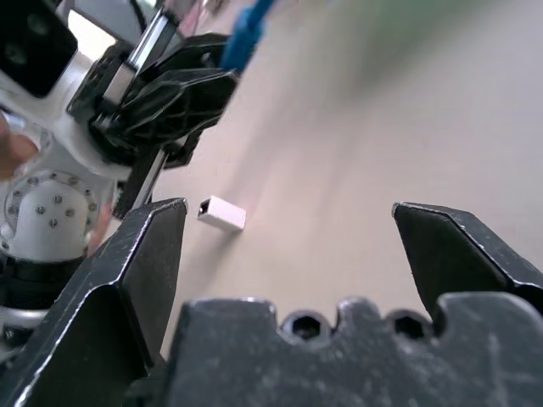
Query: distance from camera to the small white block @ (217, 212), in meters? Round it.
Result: 0.26 meters
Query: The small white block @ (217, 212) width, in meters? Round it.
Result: 0.02 meters
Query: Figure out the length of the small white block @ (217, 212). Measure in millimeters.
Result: 39 millimeters
